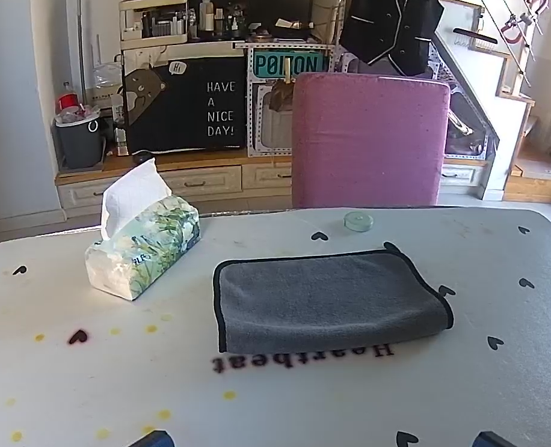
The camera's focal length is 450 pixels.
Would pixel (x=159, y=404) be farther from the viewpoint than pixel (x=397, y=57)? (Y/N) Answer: N
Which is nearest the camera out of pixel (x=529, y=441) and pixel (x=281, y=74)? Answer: pixel (x=529, y=441)
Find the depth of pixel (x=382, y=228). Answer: 77.0 centimeters
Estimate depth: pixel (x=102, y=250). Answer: 57.4 centimeters
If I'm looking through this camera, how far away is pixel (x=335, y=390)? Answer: 46.7 centimeters
